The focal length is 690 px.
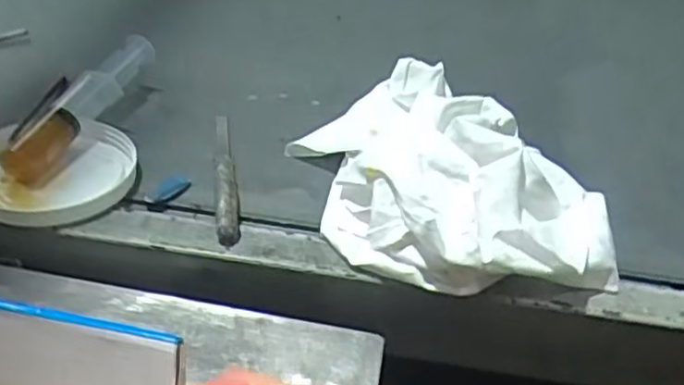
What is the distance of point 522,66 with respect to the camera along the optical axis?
84.2 centimetres

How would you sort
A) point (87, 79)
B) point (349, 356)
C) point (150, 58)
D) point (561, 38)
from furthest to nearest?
point (561, 38), point (150, 58), point (87, 79), point (349, 356)

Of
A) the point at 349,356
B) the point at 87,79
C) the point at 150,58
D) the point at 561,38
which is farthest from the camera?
the point at 561,38

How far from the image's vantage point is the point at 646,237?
57.0cm

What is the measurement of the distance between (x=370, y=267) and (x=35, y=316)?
22.5 centimetres

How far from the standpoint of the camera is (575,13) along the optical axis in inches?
34.57

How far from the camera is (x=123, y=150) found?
613mm

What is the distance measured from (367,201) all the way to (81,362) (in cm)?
24.1

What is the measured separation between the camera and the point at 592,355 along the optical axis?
51.6 centimetres

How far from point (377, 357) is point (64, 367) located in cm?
20.3

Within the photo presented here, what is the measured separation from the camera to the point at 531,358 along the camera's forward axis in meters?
0.525

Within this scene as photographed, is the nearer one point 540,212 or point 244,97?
point 540,212

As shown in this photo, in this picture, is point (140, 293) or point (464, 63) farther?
point (464, 63)

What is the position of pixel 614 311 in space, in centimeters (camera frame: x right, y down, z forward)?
(19.8, 8.6, 50.1)

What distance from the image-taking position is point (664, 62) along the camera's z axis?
0.968 m

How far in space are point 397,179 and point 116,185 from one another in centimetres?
23.1

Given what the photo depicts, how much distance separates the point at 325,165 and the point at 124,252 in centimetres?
19.2

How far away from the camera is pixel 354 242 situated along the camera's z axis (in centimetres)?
51.4

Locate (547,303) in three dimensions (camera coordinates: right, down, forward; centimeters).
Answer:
(15.0, 8.1, 50.2)

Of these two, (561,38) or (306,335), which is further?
(561,38)

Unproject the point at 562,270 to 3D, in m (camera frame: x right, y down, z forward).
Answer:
(0.154, 0.055, 0.481)

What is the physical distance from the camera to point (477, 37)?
788 millimetres

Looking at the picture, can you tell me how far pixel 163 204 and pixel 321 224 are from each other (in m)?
0.130
